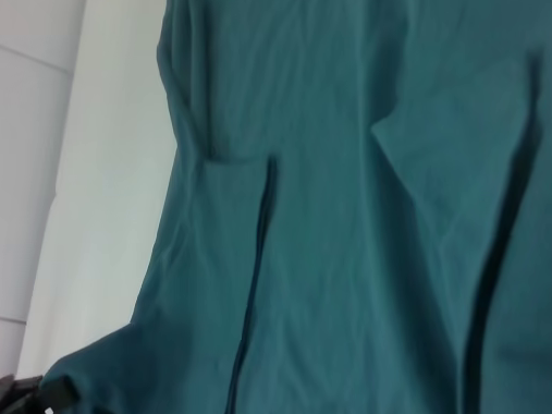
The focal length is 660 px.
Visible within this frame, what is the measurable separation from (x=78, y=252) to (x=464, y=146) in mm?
580

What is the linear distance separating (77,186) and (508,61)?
0.674 meters

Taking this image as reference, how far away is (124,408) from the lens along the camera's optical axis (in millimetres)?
463

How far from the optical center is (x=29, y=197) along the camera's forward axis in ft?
3.181

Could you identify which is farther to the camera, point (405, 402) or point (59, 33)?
point (59, 33)

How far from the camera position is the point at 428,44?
31.6 cm

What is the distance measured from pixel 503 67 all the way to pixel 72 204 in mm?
677

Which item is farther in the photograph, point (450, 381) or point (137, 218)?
point (137, 218)

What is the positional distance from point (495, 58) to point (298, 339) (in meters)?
0.172

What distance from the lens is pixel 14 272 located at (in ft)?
3.046

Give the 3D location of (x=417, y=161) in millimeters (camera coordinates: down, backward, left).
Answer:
(-21, -303, -65)

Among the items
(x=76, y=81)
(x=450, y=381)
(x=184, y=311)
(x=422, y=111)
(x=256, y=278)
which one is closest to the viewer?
(x=450, y=381)

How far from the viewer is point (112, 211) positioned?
0.697m

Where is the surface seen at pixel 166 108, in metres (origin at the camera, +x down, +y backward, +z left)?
(-0.093, -0.630, 0.104)

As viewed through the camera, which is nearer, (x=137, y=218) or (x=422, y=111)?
(x=422, y=111)

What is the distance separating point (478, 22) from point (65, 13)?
93.2 centimetres

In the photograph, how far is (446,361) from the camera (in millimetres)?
263

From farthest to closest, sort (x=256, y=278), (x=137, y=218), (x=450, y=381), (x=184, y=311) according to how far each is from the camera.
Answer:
(x=137, y=218), (x=184, y=311), (x=256, y=278), (x=450, y=381)

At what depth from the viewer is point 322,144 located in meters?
0.378

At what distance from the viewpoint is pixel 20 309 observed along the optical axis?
3.013 ft

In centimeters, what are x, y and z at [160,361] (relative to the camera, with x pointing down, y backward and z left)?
(11.1, -47.5, 8.3)

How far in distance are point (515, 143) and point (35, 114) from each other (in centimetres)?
88.6

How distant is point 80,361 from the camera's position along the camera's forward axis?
47.4cm
